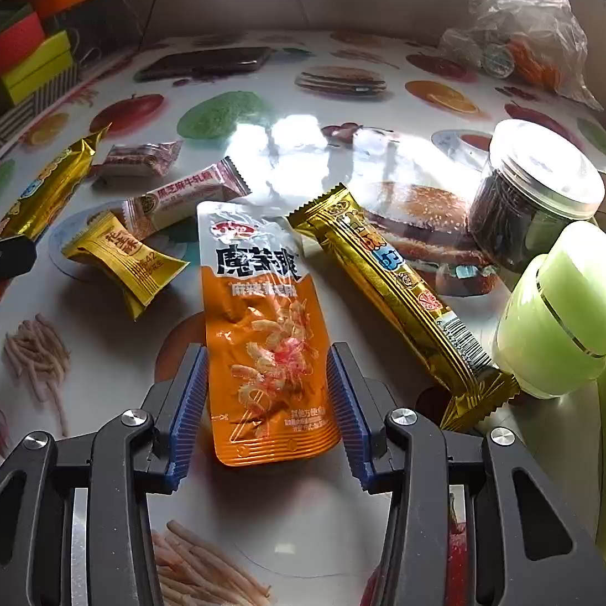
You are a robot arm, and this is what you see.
> Would choosing the dark-filled jar be an error if the request was for whichever of the dark-filled jar and the yellow packet at x=141, y=270 is further left in the image?
yes
> To drag the yellow packet at x=141, y=270 away from the centre of the photo, which way should it be pulled, left or right?
left
> Listing them right to left as the camera sees them, which should I name first, the orange pouch or the dark-filled jar?
the dark-filled jar
